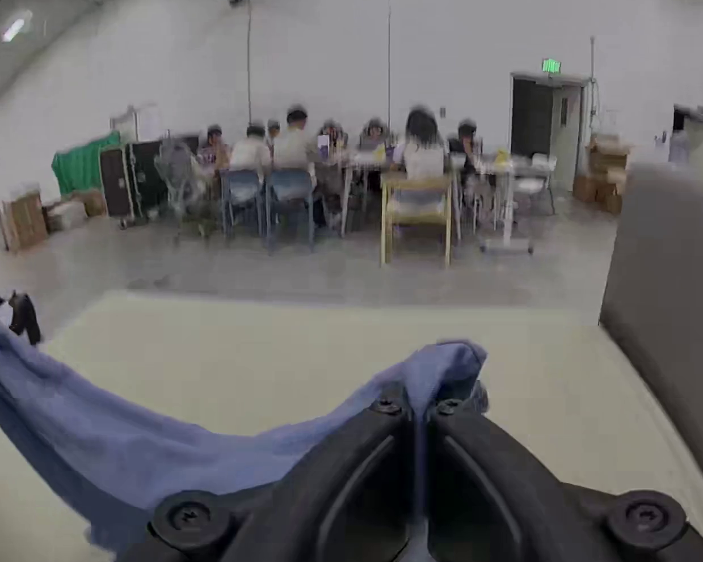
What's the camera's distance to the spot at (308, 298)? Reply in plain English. The spot at (308, 298) appears at a camera distance of 2.19 m.
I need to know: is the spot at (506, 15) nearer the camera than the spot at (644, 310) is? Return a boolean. False
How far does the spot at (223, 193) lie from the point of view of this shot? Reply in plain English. Looking through the camera, the spot at (223, 193) is about 3.19 m away.
